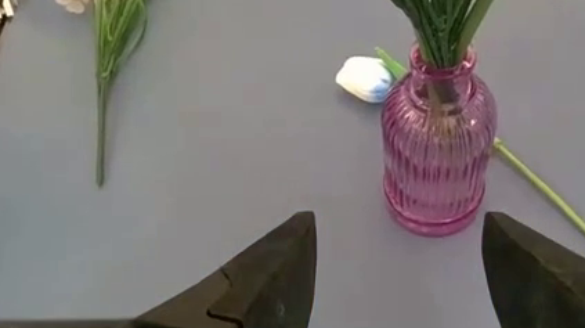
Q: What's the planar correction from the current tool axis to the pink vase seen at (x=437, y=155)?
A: right 2.7 centimetres, down 2.2 centimetres
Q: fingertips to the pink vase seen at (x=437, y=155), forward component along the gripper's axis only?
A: 11.3 centimetres
